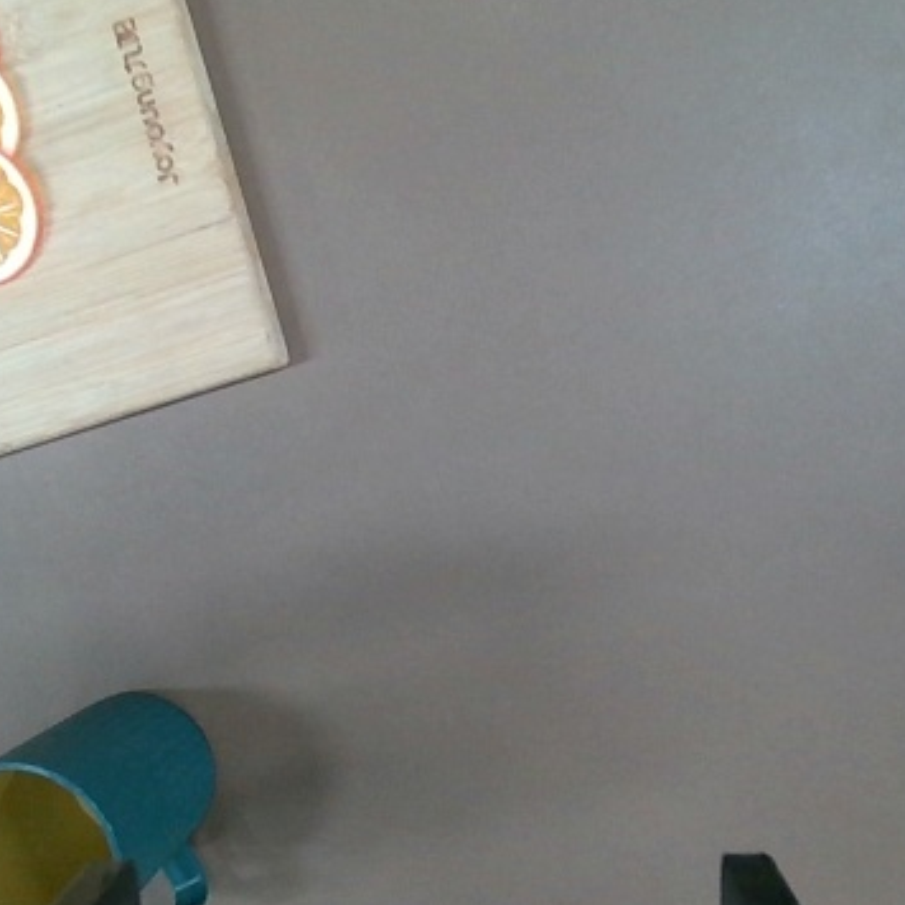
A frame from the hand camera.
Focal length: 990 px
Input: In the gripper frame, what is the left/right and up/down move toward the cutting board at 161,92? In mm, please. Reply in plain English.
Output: You'd go 126 millimeters left and 205 millimeters up.
